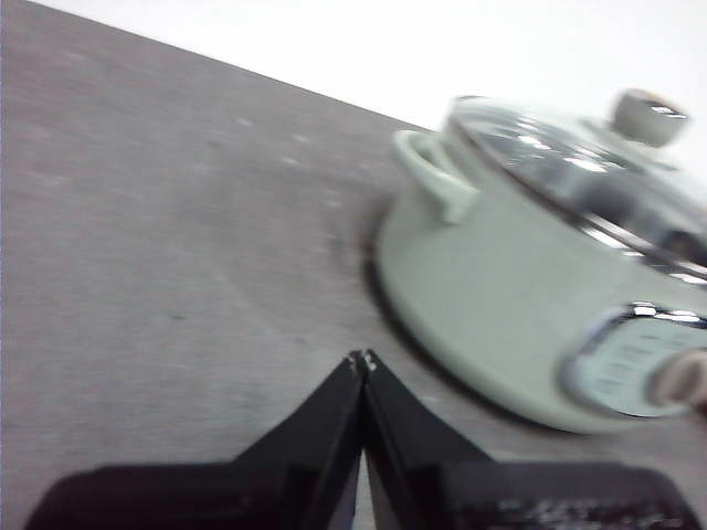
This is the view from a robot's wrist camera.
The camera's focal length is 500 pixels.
After going 7 cm forward, am I still short of the pot @ <497, 308>? (Y/N)
Y
Give me the side offset to the pot @ <497, 308>, measured from the fingertips. Report lengths in cm.
From here, 7.7 cm right.
